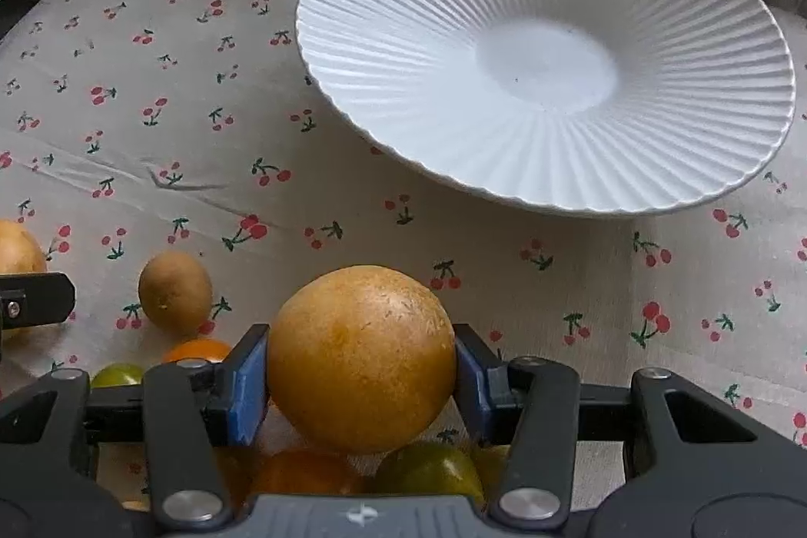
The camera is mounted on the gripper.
If the robot picked up the small brown kiwi-like fruit at (174,285) and carried it over to the orange tomato at (293,472), would it move up or down in the image?
(A) down
(B) up
A
If you use the white ribbed plate at (549,52) as a reference, is the cherry-print cloth at (153,111) on the left or the right in the photo?
(A) left
(B) right
A
In the picture, would the white ribbed plate at (549,52) be moved right or left to get to the small brown kiwi-like fruit at (174,285)?
(A) left
(B) right
A
